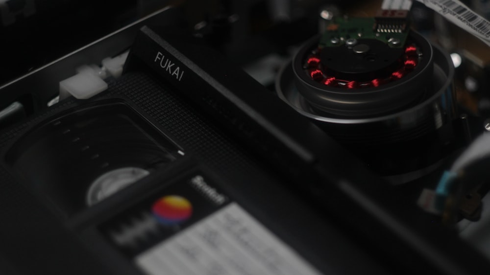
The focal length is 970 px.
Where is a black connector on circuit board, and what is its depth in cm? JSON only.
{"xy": [391, 21], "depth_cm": 32.8}
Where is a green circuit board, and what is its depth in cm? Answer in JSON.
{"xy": [368, 29], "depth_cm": 32.9}
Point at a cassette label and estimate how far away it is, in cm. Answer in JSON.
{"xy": [200, 235], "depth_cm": 27.1}
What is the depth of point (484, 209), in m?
0.305
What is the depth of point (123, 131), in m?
0.308
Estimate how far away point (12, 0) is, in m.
0.323
